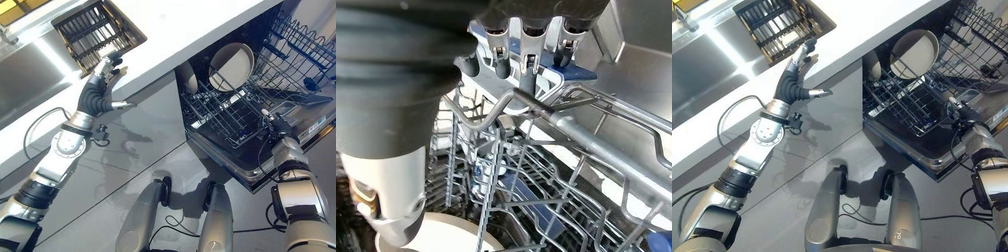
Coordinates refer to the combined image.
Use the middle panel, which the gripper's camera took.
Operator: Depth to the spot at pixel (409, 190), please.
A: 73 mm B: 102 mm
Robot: B
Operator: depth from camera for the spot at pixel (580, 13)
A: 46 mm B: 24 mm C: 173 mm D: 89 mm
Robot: D
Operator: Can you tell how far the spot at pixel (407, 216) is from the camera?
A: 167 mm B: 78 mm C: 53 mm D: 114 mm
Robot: D
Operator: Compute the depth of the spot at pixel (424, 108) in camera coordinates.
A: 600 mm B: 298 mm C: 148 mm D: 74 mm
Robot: D
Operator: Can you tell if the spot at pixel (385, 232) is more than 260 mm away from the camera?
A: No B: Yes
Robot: A
